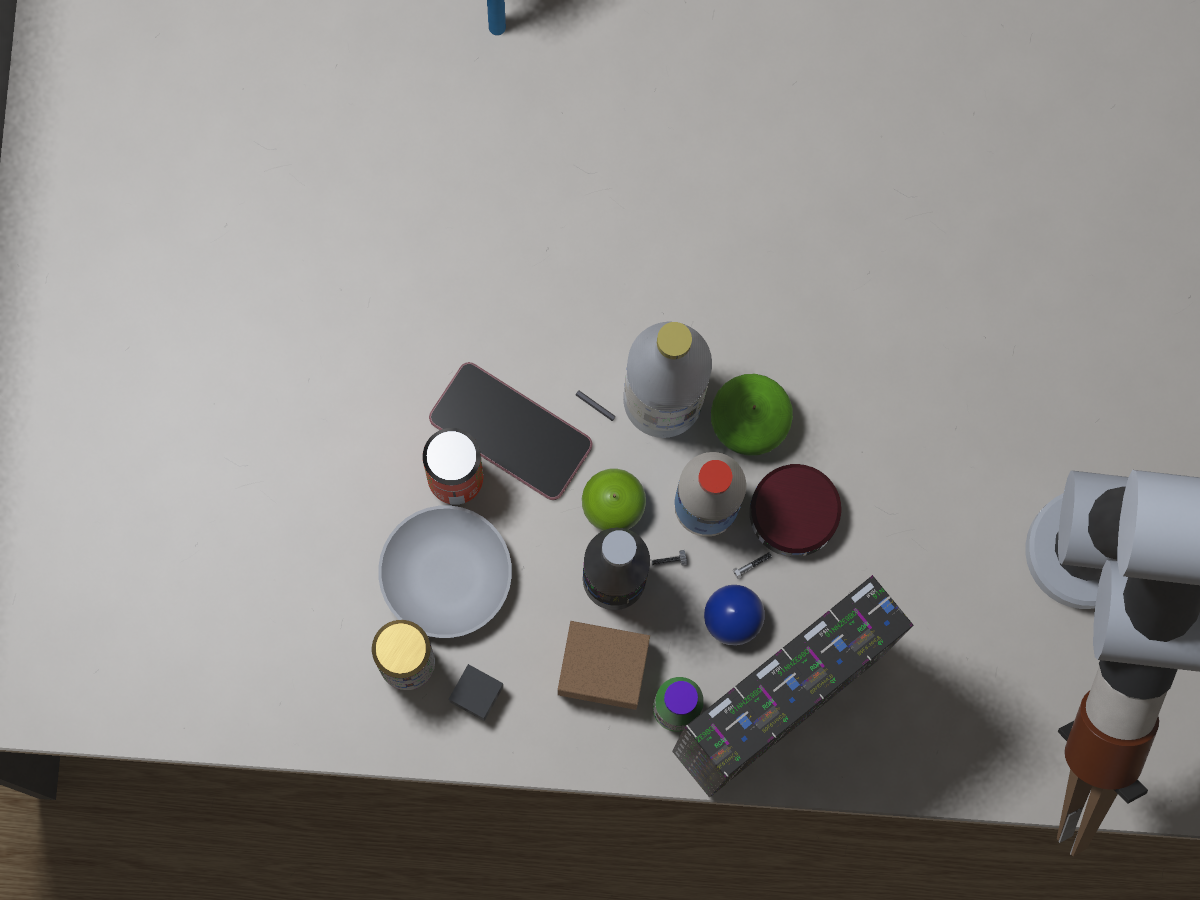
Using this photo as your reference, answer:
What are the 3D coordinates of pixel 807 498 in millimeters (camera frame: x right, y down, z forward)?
(195, 46, 3175)

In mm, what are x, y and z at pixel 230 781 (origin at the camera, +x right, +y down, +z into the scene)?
(-428, 384, 3916)

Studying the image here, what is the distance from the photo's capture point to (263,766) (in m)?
3.163

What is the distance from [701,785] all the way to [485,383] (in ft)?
1.418

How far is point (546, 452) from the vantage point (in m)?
3.205

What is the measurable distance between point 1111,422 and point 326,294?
75.9 centimetres

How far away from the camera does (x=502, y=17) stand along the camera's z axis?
10.579ft

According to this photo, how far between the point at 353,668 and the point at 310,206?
0.447 metres

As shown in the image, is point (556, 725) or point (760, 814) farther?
point (760, 814)

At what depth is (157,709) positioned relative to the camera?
317.0cm

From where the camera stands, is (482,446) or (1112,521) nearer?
(1112,521)

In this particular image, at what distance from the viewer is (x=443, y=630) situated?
3163 mm

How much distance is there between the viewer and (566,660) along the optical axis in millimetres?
3125

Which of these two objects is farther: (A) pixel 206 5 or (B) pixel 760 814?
(B) pixel 760 814

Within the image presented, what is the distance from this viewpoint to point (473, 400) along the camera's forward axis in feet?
10.539

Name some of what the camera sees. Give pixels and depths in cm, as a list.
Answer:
- ball (734, 614): 313.5 cm

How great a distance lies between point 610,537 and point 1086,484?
0.423 meters

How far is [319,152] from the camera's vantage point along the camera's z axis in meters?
3.256
